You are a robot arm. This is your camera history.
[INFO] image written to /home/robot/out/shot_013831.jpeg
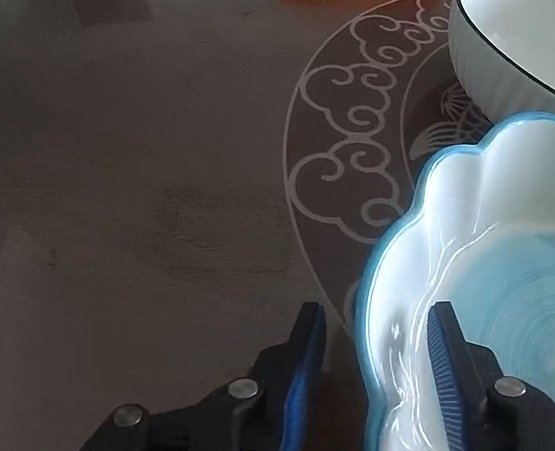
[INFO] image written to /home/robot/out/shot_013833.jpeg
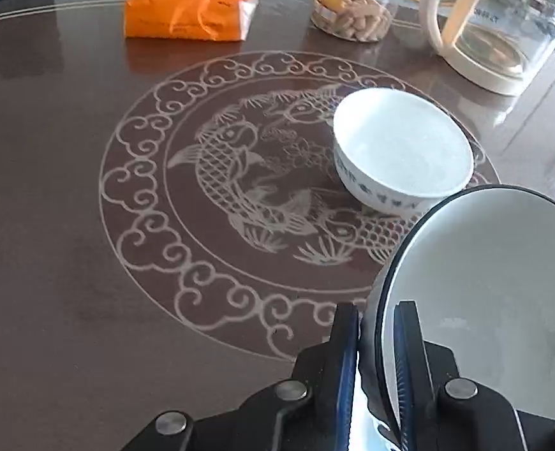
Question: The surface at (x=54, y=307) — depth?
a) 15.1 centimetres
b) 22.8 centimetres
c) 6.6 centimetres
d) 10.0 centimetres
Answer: b)

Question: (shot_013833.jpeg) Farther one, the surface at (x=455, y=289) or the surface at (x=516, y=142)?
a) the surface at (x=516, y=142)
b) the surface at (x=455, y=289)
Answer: a)

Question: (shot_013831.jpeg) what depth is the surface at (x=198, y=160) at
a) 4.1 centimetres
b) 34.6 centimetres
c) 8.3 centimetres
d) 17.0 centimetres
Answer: d)

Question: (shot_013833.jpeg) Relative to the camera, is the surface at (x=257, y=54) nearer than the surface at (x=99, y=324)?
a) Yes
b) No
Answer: b)

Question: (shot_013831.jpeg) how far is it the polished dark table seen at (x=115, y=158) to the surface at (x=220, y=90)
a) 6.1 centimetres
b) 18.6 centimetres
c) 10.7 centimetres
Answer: a)

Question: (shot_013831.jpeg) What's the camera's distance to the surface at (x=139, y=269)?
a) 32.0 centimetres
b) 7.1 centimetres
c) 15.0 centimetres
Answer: c)

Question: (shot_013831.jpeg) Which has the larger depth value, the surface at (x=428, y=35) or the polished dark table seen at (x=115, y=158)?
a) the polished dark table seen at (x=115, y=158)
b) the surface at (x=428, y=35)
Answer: b)

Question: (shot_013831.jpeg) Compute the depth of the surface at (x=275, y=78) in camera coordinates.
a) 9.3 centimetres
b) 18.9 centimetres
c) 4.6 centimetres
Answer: b)

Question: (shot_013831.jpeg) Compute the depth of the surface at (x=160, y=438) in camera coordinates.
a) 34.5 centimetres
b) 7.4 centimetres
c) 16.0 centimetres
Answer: b)

